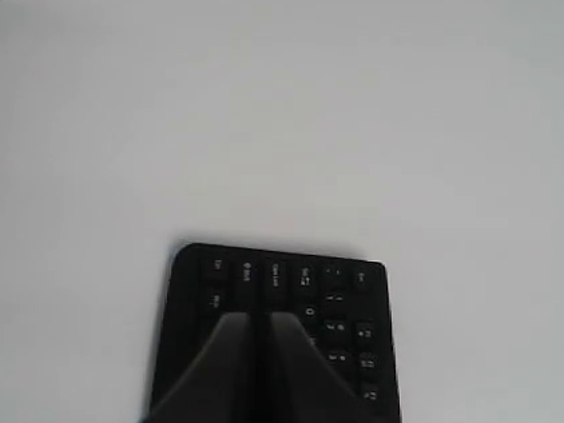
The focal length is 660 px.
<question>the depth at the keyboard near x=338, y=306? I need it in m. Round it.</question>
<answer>0.42</answer>
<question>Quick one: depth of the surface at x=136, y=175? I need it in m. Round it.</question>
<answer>0.45</answer>
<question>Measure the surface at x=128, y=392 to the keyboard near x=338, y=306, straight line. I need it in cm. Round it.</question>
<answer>14</answer>
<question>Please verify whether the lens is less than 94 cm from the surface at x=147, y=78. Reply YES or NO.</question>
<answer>YES</answer>
